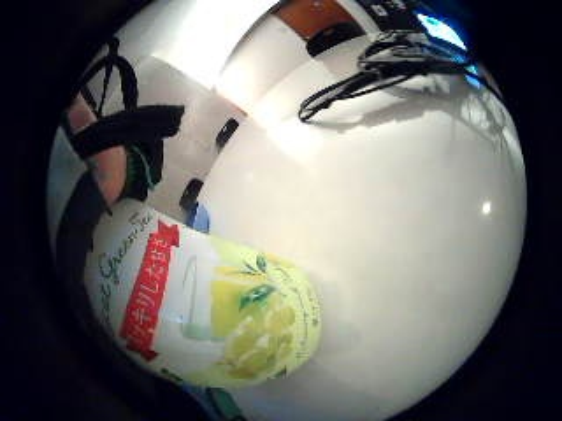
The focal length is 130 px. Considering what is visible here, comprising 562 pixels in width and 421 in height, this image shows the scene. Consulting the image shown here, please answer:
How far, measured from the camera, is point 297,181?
11.4 centimetres

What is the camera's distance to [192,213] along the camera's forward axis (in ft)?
0.83

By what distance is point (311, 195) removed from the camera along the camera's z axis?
9.6 centimetres

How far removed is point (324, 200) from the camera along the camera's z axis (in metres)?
0.09

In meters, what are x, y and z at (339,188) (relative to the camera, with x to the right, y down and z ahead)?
(0.035, -0.009, 0.082)

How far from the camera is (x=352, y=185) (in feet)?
0.25

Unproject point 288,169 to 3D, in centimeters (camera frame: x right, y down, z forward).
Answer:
(0.4, -3.4, 13.0)

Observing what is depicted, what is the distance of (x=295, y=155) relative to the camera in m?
0.13

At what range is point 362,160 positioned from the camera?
0.08m

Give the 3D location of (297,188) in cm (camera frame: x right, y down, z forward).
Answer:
(1.0, -1.2, 11.0)

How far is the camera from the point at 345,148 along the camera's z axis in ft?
0.30

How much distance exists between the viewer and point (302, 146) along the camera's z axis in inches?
5.15
